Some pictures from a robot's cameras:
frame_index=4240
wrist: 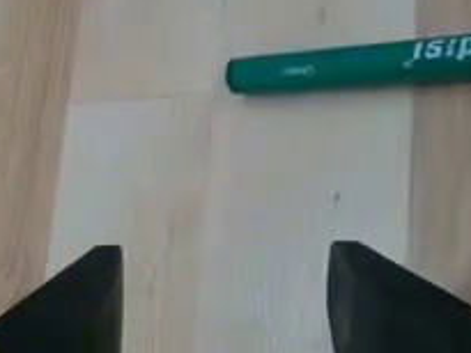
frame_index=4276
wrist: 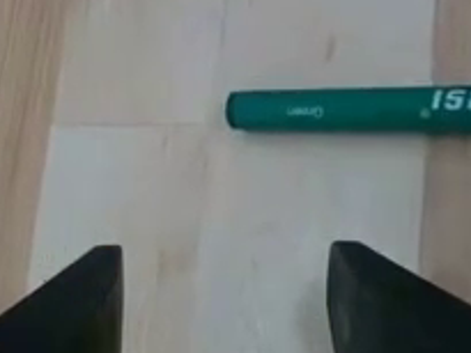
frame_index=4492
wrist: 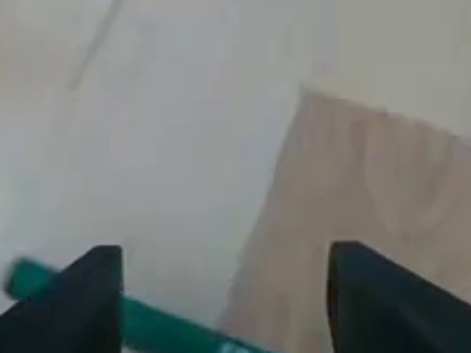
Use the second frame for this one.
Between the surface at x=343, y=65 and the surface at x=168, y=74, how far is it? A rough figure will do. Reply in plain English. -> The distance of the surface at x=168, y=74 from the surface at x=343, y=65 is about 4 centimeters.
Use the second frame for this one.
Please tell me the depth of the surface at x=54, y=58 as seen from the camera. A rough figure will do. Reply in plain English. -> The range from the camera to the surface at x=54, y=58 is 18 centimeters.
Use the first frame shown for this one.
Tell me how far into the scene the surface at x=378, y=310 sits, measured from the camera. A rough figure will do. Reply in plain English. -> Measured from the camera, the surface at x=378, y=310 is 9 centimeters away.
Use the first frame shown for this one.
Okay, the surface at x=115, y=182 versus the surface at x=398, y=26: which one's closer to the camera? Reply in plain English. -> Checking the surface at x=115, y=182 against the surface at x=398, y=26, the one with less depth is the surface at x=398, y=26.
